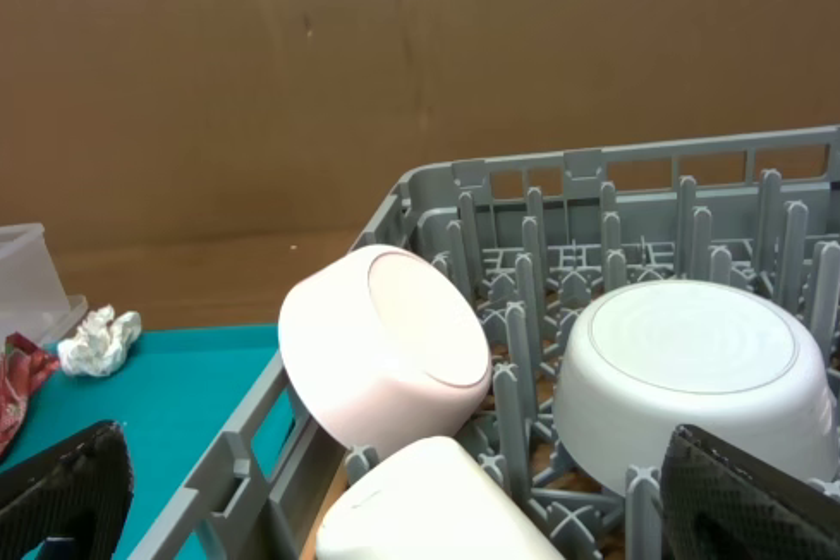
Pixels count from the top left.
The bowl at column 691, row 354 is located 18.0 centimeters from the end effector's fingertips.
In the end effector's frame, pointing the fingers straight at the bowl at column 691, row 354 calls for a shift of 12.1 centimeters to the right and 6.2 centimeters down.
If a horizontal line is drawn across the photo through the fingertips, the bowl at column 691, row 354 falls above it.
